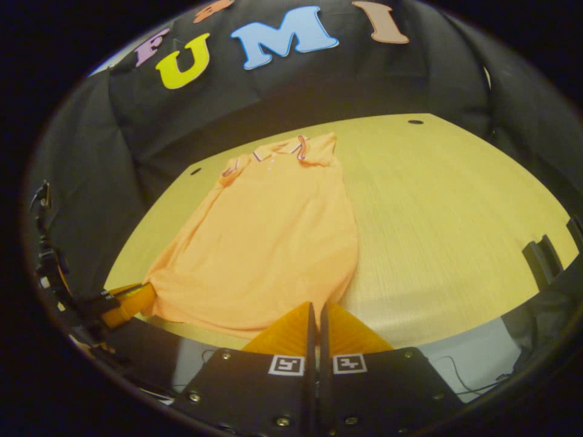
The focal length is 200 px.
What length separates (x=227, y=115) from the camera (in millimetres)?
641

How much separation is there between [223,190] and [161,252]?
214mm

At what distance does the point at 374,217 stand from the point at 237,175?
1.176 feet

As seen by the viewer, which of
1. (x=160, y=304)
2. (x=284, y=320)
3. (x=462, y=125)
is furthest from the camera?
(x=462, y=125)

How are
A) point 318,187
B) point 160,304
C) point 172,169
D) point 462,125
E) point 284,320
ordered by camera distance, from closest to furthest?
point 284,320, point 160,304, point 318,187, point 462,125, point 172,169

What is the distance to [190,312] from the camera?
7.71 inches

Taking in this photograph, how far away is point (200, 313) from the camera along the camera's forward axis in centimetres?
19.3

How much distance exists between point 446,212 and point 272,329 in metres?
0.25

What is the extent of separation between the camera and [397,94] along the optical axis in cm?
50.5

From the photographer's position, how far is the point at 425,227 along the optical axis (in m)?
0.20

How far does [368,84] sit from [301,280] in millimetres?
737

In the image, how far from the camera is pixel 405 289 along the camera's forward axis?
0.498 feet

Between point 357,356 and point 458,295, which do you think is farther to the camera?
point 458,295

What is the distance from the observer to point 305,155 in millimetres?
416

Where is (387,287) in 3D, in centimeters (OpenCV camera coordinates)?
(9.2, 7.7, 16.2)

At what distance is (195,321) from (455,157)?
54.6cm

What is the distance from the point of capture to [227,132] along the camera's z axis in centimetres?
70.2

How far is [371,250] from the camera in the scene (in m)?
0.20

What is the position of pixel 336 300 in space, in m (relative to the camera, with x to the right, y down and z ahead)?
(0.041, 0.089, 0.166)

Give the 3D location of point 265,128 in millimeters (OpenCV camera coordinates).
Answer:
(-114, -400, 692)

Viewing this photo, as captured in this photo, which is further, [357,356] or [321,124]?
[321,124]

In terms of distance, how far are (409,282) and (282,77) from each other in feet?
2.45
